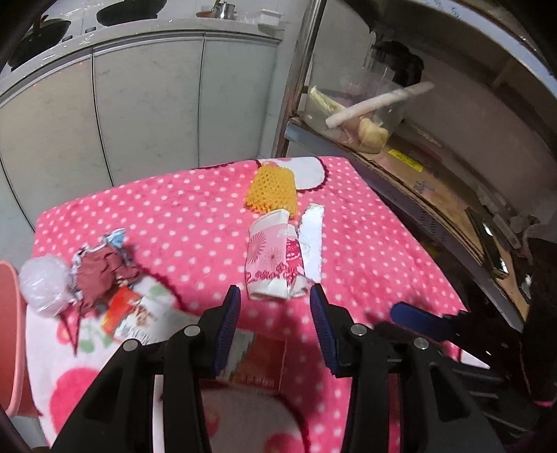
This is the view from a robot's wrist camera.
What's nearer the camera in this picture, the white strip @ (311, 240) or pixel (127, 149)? white strip @ (311, 240)
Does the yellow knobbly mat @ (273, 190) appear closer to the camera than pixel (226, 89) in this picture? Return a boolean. True
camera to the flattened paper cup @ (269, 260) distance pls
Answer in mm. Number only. 173
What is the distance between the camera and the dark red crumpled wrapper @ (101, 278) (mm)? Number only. 118
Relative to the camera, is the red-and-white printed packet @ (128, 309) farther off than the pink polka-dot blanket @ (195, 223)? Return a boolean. False
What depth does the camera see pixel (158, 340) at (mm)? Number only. 117
